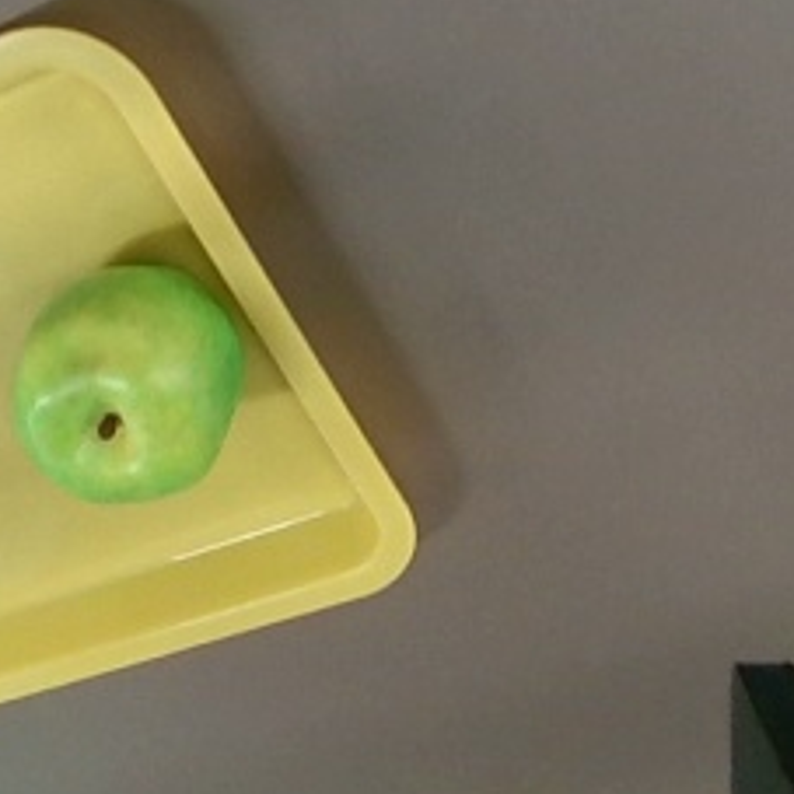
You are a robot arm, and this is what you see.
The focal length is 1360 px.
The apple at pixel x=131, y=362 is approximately 7.5cm in width.
